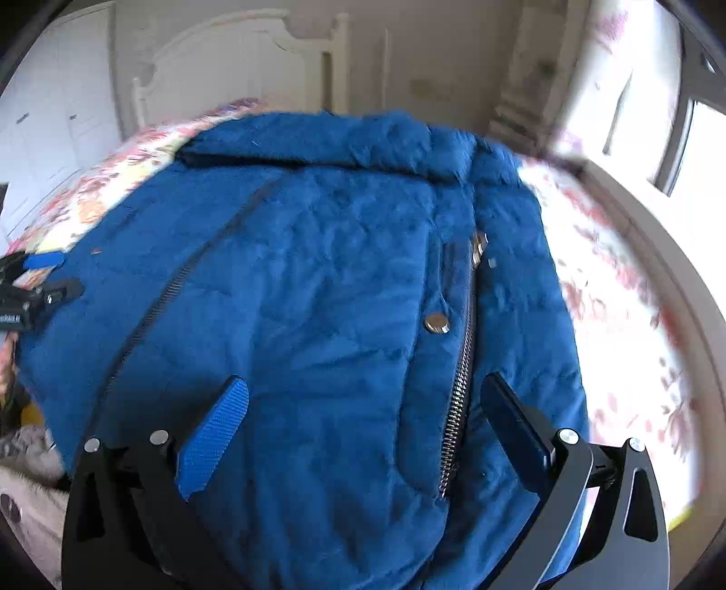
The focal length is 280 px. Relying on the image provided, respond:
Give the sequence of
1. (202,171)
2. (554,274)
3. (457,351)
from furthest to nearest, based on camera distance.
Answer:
(202,171) → (554,274) → (457,351)

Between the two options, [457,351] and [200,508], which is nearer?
[200,508]

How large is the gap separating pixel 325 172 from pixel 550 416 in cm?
26.3

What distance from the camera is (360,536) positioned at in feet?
0.246

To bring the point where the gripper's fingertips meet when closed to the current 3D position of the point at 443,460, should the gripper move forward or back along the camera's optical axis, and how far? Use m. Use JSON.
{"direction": "back", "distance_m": 0.031}

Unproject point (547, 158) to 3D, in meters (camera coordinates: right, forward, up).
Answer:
(0.357, 0.406, 0.278)

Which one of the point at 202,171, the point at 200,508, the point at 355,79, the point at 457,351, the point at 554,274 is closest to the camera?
the point at 200,508

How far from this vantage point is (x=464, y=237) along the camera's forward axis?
0.188 meters

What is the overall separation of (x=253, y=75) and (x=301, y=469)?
58.80 inches

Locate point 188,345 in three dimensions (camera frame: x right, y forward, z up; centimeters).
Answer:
(-9.1, 12.3, -2.3)

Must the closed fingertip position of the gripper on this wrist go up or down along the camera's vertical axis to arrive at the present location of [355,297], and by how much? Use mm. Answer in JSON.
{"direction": "up", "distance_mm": 38}

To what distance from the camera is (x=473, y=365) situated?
128 mm

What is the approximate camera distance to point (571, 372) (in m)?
0.111

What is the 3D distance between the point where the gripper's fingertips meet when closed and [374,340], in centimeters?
1.9

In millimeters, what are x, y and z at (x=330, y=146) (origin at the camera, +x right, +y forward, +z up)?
(-36, 261, 162)

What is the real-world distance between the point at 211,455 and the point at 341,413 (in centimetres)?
5.5

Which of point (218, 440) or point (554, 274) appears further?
point (554, 274)

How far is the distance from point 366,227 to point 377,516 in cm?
16.9

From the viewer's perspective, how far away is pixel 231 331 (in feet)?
0.430

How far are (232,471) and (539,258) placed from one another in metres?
0.221

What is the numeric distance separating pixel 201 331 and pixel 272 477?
84 mm

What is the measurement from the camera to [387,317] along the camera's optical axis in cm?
14.2

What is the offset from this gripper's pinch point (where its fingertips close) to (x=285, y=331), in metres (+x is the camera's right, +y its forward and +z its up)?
(-0.040, 0.005, 0.022)

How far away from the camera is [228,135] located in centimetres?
29.6

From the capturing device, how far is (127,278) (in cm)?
15.6

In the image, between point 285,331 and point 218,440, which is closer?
point 218,440

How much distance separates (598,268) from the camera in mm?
210
